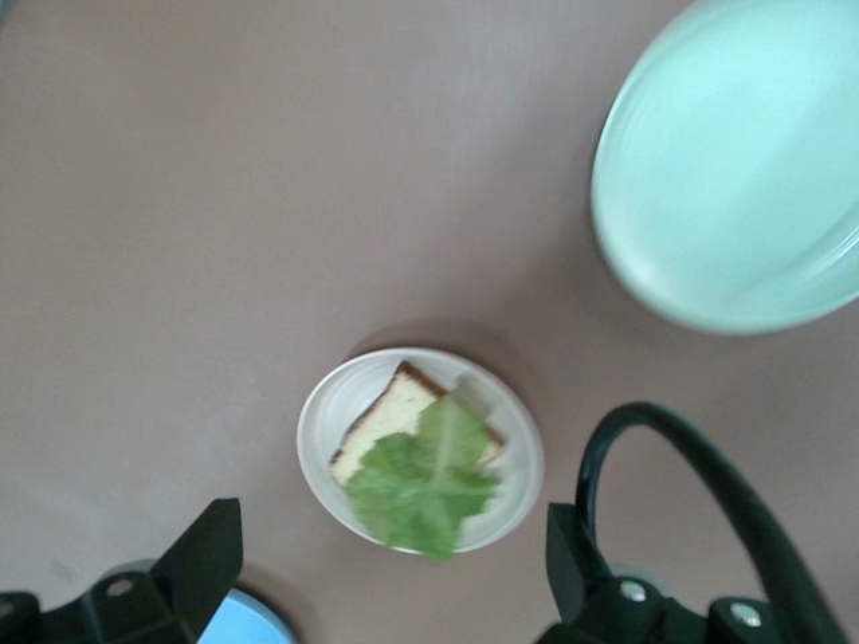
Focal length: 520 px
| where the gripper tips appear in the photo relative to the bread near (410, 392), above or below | below |
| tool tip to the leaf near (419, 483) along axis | 257 mm |
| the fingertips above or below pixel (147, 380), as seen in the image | below |
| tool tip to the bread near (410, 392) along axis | 239 mm |
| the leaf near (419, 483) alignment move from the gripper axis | 2 mm right, 103 mm down |
